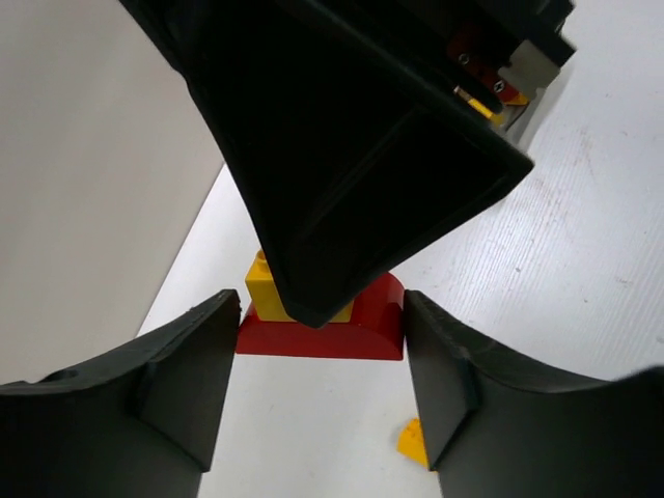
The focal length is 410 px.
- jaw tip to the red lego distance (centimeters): 2.6
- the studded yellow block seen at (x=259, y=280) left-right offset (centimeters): left by 1.7
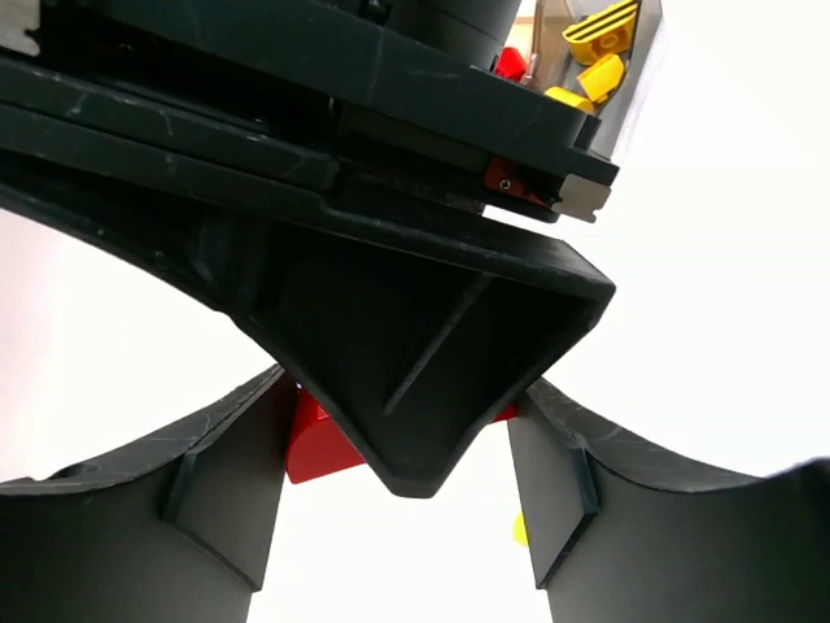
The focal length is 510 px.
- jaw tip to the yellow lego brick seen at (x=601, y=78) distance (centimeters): 34.6
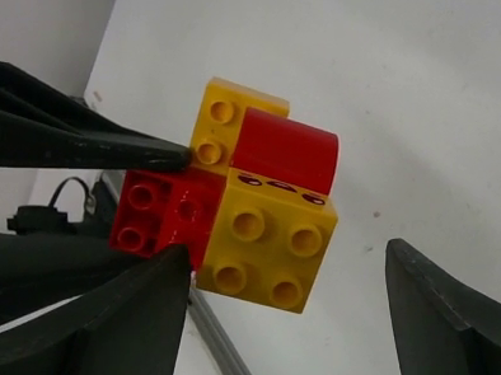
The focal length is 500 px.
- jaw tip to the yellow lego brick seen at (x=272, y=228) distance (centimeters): 1.7
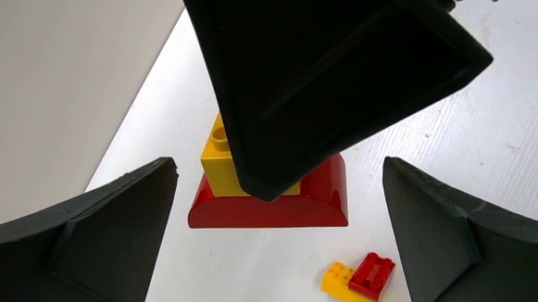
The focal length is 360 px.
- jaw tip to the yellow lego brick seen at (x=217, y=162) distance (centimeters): 3.6
